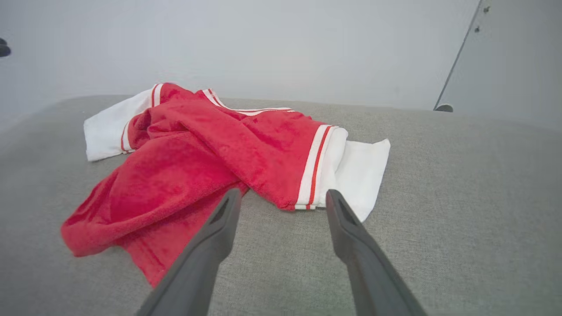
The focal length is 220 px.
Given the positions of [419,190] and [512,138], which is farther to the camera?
[512,138]

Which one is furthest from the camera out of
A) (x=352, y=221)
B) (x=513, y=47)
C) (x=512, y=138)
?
(x=513, y=47)

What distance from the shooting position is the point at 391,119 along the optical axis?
33.6cm

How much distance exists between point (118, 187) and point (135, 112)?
7.62 inches

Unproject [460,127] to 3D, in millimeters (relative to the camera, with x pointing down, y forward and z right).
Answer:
(-45, 318, 266)

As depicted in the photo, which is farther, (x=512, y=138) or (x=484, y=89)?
(x=484, y=89)

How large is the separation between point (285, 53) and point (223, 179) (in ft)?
1.390

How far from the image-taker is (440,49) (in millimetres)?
453

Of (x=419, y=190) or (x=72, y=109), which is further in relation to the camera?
(x=72, y=109)

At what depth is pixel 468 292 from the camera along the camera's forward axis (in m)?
0.159

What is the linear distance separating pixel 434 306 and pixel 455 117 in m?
0.303

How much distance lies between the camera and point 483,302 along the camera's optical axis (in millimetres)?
153

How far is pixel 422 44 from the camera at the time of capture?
45.5 cm

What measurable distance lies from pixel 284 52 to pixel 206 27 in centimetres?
20.4

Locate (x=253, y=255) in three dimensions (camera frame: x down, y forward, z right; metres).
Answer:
(0.085, 0.189, -0.024)

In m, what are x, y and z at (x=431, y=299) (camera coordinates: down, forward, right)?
(0.106, 0.157, 0.112)

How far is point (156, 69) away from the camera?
637 mm

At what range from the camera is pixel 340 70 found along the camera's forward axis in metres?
0.528

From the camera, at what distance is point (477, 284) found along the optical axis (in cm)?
16.2

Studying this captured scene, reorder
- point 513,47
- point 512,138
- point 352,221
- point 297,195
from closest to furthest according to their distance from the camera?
1. point 352,221
2. point 297,195
3. point 512,138
4. point 513,47

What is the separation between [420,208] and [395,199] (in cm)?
2.3

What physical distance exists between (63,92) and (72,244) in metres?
0.890

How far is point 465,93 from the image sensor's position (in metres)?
0.539
